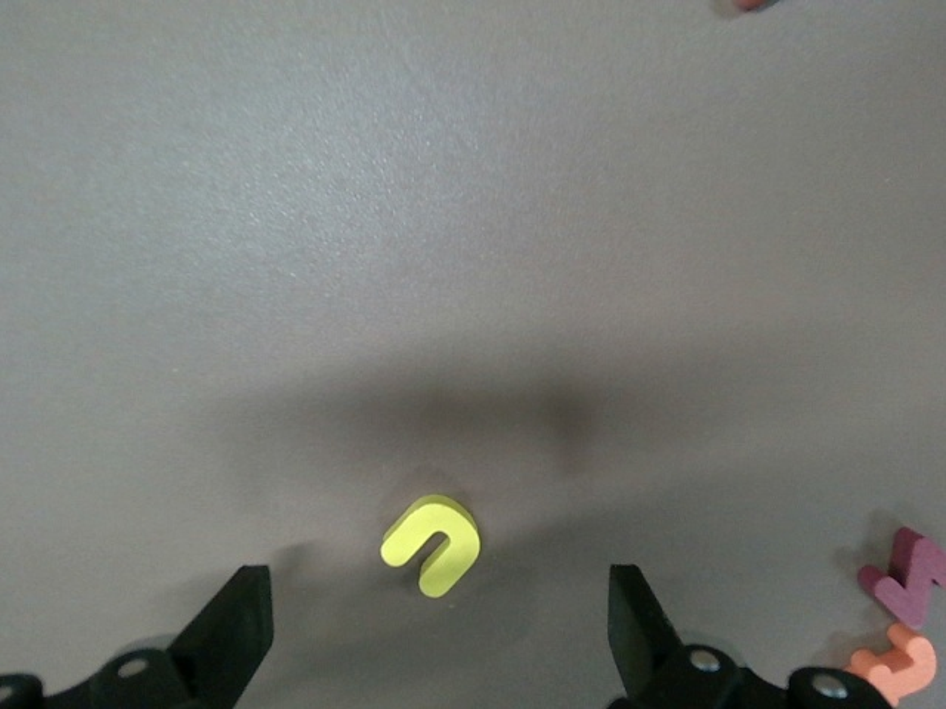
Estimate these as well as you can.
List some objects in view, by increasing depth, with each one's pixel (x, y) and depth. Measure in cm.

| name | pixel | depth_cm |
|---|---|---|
| yellow foam letter | [429, 516] | 16.1 |
| orange foam letter | [911, 666] | 18.0 |

